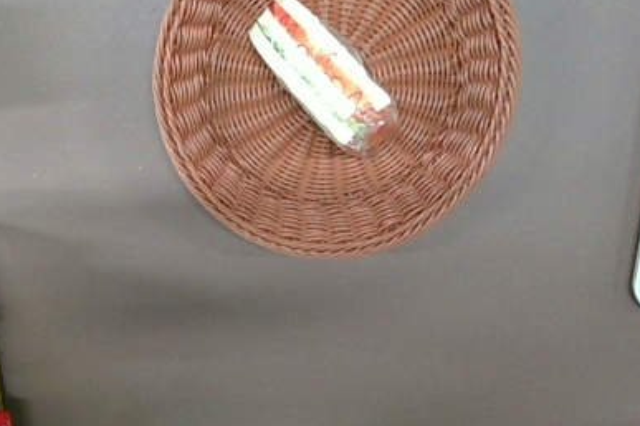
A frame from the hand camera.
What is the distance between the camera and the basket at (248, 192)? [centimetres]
59 centimetres

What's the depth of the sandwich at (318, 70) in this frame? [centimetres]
48 centimetres

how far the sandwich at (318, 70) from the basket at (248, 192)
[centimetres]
14 centimetres

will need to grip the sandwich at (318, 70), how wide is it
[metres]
0.05 metres

